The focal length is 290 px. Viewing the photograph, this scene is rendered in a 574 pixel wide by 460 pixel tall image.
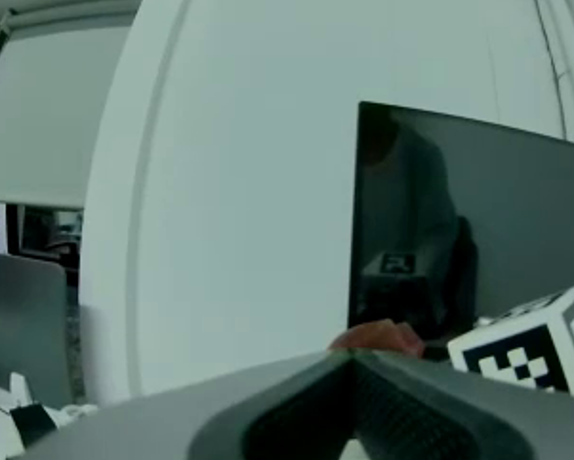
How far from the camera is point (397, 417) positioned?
0.076 meters

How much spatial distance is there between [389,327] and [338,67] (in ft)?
1.674

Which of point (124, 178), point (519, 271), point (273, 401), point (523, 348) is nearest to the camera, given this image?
point (273, 401)

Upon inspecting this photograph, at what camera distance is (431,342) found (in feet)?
0.883

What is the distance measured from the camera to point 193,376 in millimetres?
503

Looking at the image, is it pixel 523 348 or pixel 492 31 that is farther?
pixel 492 31

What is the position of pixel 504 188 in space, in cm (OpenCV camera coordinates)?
(24.5, -4.6, 26.6)

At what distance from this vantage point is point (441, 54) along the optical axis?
536 mm

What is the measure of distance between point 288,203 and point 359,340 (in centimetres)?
31.2

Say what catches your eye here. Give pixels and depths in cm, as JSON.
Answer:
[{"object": "monitor", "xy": [510, 220], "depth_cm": 26.5}]

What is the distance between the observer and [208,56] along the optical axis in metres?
0.534

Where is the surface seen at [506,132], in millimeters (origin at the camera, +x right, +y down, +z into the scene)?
(255, -115, 265)

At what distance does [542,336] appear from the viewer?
0.348 ft

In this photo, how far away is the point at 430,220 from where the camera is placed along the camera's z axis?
0.887ft

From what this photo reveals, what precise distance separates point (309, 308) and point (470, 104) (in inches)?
22.23

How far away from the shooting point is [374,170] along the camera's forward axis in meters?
0.273

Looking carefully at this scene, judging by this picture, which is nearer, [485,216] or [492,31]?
[485,216]

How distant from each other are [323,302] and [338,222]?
147mm
